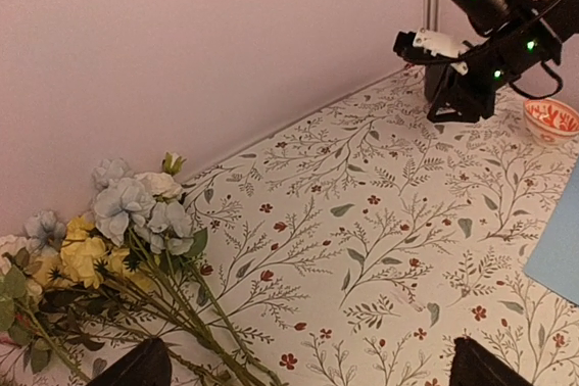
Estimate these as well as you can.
1. Turned upside down, would this picture show the pale blue flower at column 125, row 203 on the gripper's left?
No
2. To slip past the pale blue flower at column 125, row 203 without contact, should the gripper travel along the left or right part of the frame?
Right
3. Is nudging the yellow flower at column 80, row 256 to the left in the camera frame the way to close the gap between it and the gripper?
No
